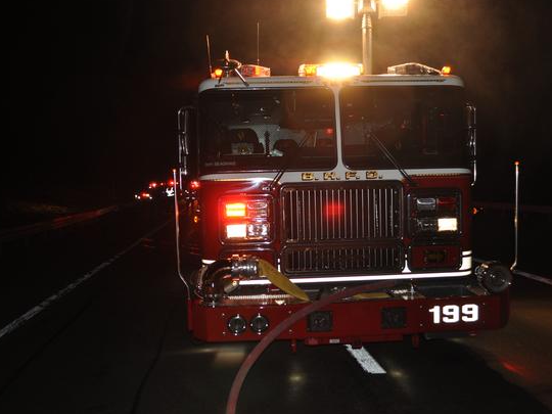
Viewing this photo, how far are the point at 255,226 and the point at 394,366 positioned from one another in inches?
70.6

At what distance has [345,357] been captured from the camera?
7030 millimetres

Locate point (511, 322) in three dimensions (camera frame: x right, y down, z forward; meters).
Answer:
(2.64, 1.30, 8.36)

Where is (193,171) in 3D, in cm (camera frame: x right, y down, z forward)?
(-70, -31, 640)

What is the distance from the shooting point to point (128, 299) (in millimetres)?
10897

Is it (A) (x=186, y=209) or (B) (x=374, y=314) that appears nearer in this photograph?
(B) (x=374, y=314)

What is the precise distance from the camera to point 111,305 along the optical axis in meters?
10.4

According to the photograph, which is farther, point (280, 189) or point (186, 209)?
point (186, 209)

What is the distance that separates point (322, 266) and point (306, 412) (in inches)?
51.0

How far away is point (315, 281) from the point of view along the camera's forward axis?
619cm

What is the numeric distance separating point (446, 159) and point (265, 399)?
2.52 m

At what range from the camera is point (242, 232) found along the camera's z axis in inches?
242

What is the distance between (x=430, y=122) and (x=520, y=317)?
10.8 feet

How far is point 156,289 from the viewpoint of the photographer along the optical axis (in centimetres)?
1179

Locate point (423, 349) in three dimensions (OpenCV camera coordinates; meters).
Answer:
(1.43, 1.38, 7.21)

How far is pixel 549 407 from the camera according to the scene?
5316 millimetres

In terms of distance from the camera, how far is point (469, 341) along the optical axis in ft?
24.4

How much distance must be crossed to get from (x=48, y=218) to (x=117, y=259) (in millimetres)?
22246

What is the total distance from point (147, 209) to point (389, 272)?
42926 millimetres

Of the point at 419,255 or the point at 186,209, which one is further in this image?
the point at 186,209

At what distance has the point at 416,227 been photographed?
6243 mm
